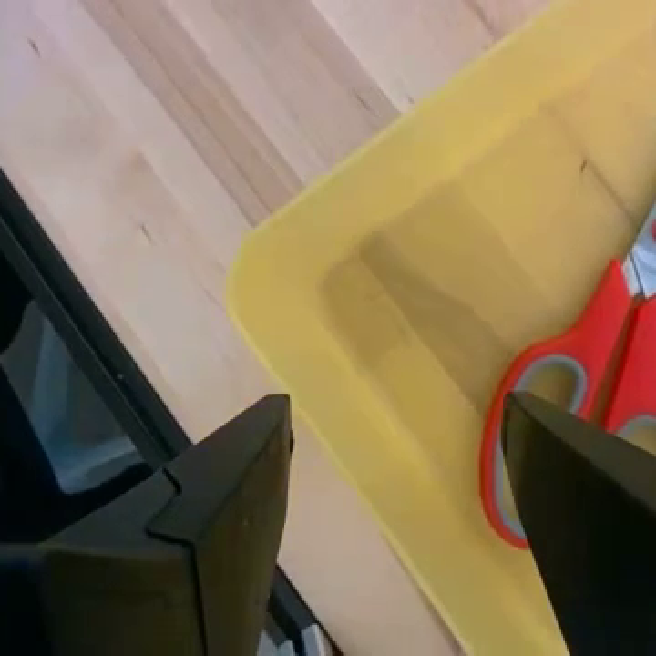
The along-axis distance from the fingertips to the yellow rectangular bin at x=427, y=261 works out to 113 millimeters.
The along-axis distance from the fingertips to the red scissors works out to 93 millimeters.
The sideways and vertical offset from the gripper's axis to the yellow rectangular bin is 16 millimeters to the right and 1 millimeter up.
